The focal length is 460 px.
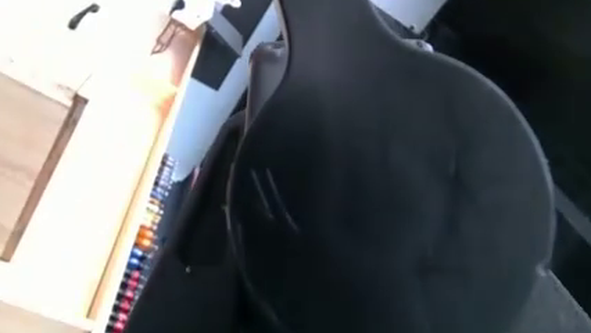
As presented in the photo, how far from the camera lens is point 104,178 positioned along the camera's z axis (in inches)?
41.30

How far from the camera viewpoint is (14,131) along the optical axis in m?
0.553

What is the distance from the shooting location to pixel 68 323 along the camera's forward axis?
0.682 meters

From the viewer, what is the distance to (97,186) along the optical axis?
3.350 ft

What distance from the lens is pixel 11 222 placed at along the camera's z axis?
62.1 cm

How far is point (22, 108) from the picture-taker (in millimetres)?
540

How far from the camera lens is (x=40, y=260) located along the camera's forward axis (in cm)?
79.4

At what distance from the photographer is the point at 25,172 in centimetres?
58.5

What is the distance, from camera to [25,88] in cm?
52.7
